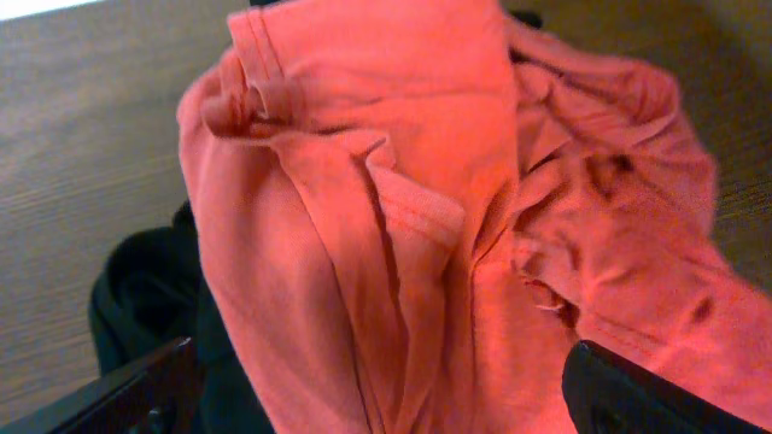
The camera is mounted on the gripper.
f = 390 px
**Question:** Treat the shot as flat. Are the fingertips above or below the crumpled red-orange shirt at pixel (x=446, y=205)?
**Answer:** Below

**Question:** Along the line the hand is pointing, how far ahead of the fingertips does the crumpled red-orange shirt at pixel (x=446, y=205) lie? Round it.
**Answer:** Approximately 5 centimeters

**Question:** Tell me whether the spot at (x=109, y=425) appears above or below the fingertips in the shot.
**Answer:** Below

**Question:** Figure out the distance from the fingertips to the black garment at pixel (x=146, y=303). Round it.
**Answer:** Approximately 11 centimeters

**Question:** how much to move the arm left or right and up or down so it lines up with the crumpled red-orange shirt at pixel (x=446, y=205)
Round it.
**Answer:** Right: 2 centimeters, up: 2 centimeters

